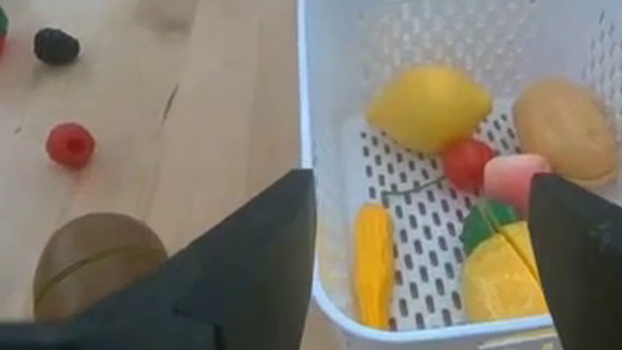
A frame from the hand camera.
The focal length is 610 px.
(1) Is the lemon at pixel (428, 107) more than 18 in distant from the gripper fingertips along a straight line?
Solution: No.
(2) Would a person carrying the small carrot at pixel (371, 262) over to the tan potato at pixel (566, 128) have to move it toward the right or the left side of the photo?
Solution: Right.
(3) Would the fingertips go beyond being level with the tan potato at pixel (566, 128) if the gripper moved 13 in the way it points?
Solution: Yes.
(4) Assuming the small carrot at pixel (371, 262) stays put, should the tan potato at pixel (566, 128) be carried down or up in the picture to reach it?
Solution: Down.
